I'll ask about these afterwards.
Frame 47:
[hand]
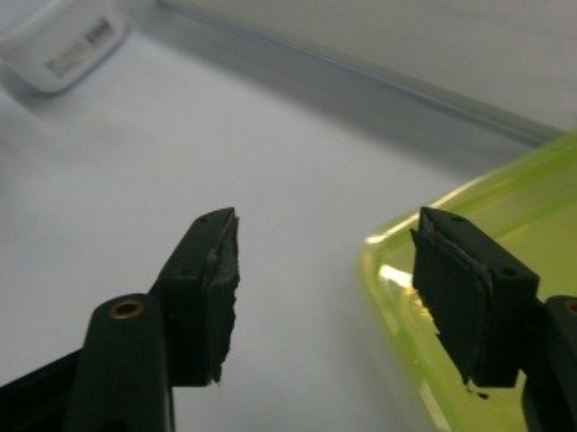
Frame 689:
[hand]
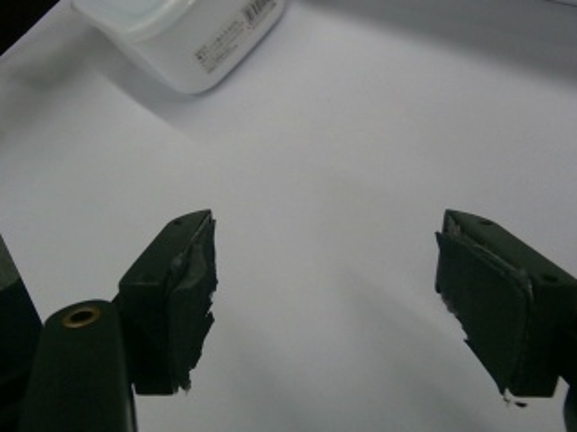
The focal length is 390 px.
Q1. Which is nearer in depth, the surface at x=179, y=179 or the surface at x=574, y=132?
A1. the surface at x=574, y=132

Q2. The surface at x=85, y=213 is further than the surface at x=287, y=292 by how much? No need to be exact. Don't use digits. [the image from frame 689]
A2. eight centimetres

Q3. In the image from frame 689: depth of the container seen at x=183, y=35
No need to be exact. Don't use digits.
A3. twenty-four centimetres

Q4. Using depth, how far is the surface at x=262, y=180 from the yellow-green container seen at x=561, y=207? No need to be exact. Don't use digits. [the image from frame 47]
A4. seventeen centimetres

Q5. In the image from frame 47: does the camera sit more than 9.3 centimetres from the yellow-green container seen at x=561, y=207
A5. yep

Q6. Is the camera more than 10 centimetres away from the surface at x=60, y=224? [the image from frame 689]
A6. yep

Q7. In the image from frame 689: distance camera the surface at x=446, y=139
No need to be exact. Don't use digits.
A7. nineteen centimetres

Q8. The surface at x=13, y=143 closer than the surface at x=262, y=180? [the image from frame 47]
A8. nope

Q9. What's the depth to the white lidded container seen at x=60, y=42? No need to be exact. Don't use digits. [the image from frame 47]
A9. thirty-three centimetres

